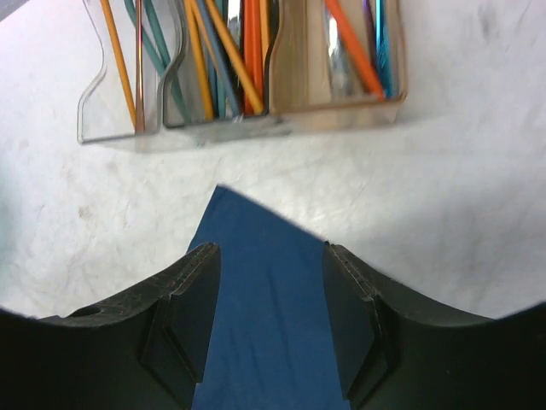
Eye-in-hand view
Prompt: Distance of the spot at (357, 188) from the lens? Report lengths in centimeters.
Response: 25.4 cm.

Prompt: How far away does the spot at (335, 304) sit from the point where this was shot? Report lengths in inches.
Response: 4.8 in.

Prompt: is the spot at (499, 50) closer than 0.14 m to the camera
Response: No.

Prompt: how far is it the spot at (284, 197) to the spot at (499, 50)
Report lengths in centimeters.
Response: 18.2 cm.

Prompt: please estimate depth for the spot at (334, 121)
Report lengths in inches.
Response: 9.3 in.

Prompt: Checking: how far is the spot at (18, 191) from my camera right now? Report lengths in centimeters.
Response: 37.7 cm.

